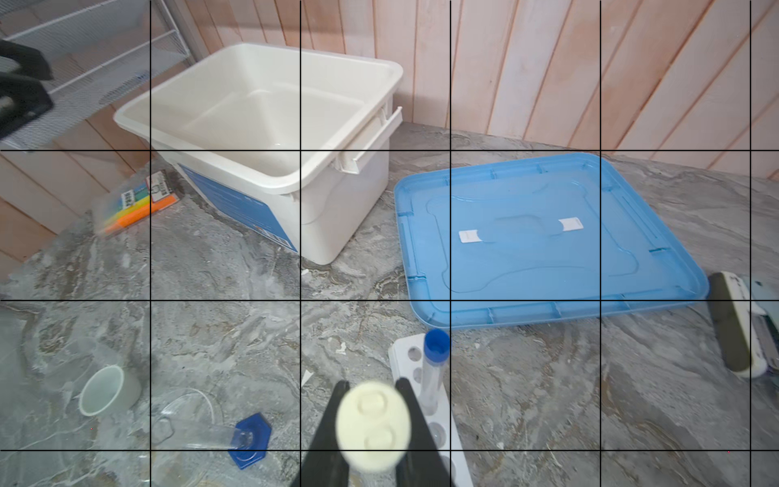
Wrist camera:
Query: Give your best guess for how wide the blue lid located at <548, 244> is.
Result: 34.0cm
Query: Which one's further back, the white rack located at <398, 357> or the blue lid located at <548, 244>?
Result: The blue lid
